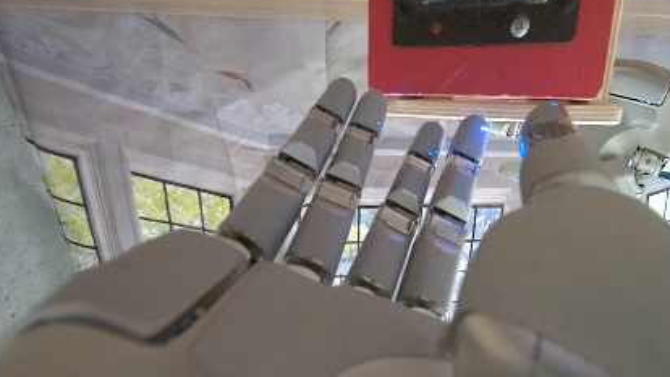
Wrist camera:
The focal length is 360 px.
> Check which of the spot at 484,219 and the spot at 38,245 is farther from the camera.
The spot at 38,245
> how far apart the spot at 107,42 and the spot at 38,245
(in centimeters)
44 centimeters
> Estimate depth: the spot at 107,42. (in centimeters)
60 centimeters
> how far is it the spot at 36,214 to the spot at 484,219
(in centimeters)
89 centimeters
